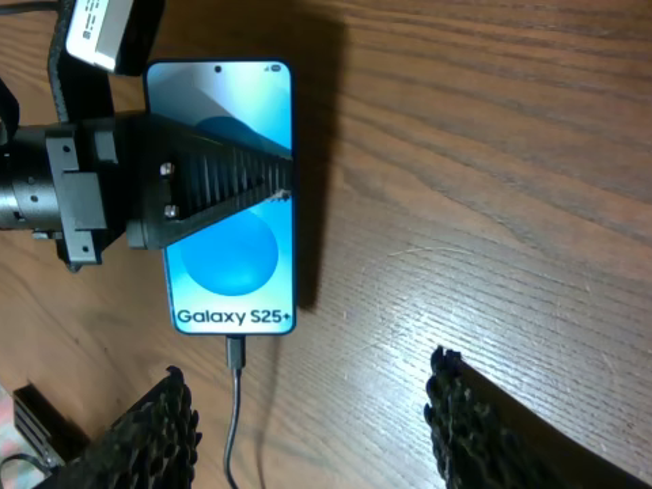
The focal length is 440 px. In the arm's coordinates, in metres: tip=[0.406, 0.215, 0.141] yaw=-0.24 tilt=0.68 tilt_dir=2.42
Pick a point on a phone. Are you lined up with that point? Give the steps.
Phone: at (228, 265)
Where the gripper would land, going straight down: (477, 282)
Error right in the image ≈ -0.123 m
Error up in the image ≈ 0.001 m
Image right, in the arm's axes = (cos(yaw), sin(yaw)) = (cos(-0.24), sin(-0.24)) = (0.971, -0.238)
Image up, in the arm's axes = (-sin(yaw), cos(yaw)) = (0.238, 0.971)
Move = error right · image right + error up · image up = -0.123 · (0.971, -0.238) + 0.001 · (0.238, 0.971) = (-0.119, 0.030) m
Target = tip + move = (0.406, 0.215) + (-0.119, 0.030) = (0.287, 0.245) m
Length of the move = √((-0.119)² + 0.030²) = 0.123 m
Lined up (within 0.02 m)? 0.123 ≥ 0.02, so no
